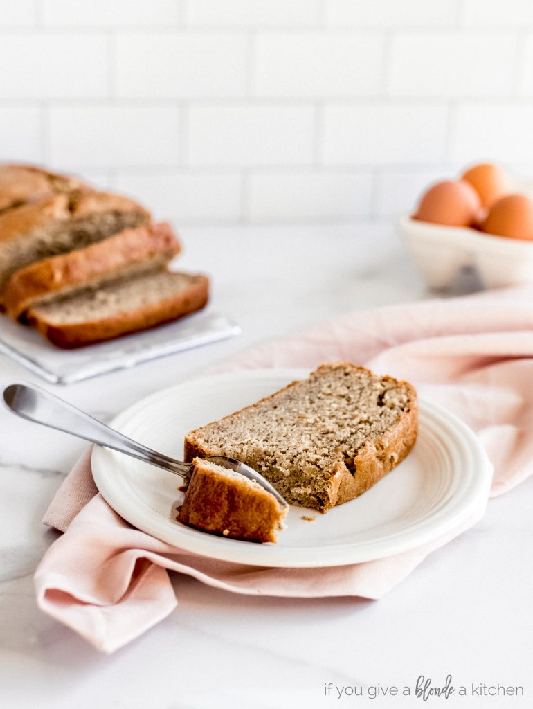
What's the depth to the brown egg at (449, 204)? I'd say 34.4 inches.
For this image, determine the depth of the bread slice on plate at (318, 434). 24.2 inches.
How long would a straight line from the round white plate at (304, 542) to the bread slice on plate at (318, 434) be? Just about 2.7 inches.
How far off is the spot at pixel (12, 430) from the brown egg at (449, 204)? The distance is about 14.0 inches.
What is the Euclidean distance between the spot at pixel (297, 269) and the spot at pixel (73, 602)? Just about 18.3 inches.
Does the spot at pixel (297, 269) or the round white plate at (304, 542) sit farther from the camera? the spot at pixel (297, 269)
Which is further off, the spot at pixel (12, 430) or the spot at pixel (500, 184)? The spot at pixel (500, 184) is the more distant one.
